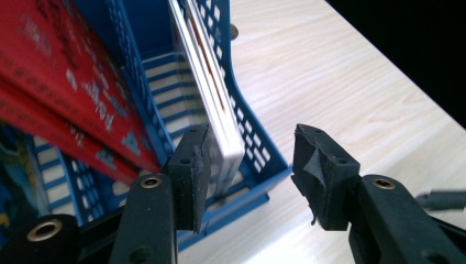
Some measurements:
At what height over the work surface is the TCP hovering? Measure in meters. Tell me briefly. I'd estimate 0.182 m.
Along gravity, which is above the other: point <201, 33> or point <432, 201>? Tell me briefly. It's point <201, 33>.
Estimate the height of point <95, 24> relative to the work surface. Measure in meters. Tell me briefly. It's 0.079 m up.
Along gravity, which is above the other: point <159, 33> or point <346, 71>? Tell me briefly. It's point <159, 33>.
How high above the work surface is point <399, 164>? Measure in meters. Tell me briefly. It's 0.000 m up.
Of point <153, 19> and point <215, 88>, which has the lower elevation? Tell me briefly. It's point <153, 19>.
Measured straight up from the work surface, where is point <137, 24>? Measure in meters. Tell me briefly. Its height is 0.062 m.
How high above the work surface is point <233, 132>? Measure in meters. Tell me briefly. It's 0.134 m up.
